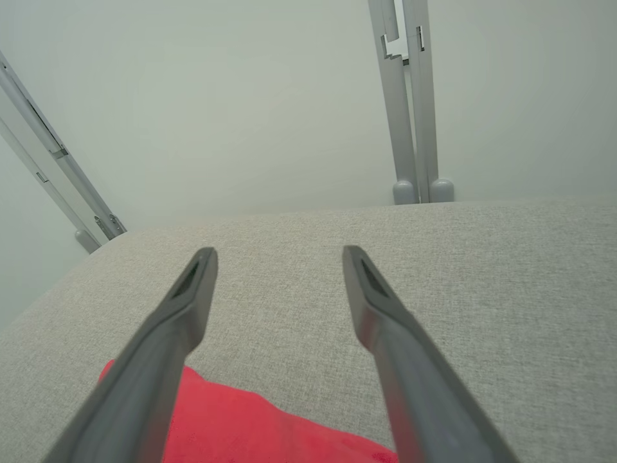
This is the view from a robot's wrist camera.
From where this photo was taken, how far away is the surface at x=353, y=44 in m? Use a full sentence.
The distance between the camera and the surface at x=353, y=44 comes out to 0.536 m.
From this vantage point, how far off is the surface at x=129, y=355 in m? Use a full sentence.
The camera is separated from the surface at x=129, y=355 by 0.064 m.
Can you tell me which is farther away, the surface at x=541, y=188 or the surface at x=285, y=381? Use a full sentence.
Of the surface at x=541, y=188 and the surface at x=285, y=381, the one with the larger depth is the surface at x=541, y=188.
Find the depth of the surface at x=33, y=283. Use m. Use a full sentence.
The photo places the surface at x=33, y=283 at a depth of 0.872 m.
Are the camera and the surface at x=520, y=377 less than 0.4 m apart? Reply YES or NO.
YES
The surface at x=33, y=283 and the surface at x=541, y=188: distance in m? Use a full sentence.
The straight-line distance between the surface at x=33, y=283 and the surface at x=541, y=188 is 1.302 m.
